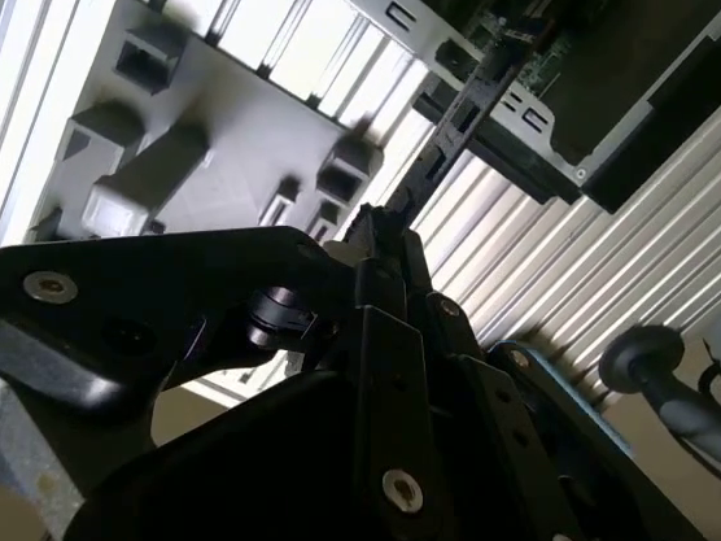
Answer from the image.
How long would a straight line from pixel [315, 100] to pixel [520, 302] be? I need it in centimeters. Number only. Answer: 24.7
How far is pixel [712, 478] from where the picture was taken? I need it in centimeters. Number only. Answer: 180.6
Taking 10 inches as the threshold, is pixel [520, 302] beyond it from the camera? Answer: Yes.
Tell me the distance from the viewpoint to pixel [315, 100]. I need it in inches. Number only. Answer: 14.5
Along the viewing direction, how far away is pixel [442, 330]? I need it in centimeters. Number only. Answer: 11.4
